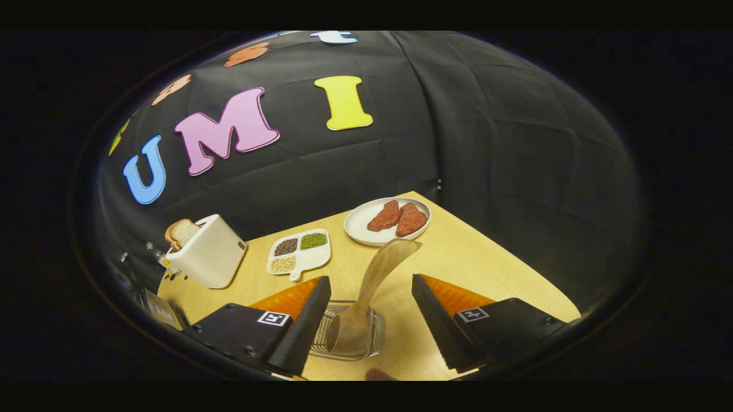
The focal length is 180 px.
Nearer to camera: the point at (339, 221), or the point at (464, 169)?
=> Of the point at (339, 221) and the point at (464, 169), nearest the camera position is the point at (339, 221).
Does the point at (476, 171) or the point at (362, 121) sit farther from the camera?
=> Checking the point at (476, 171) against the point at (362, 121), the farther from the camera turns out to be the point at (476, 171).
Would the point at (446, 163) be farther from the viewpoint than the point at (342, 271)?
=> Yes.
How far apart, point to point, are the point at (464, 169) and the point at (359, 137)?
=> As the crow flies, the point at (464, 169) to the point at (359, 137) is 17.6 inches.
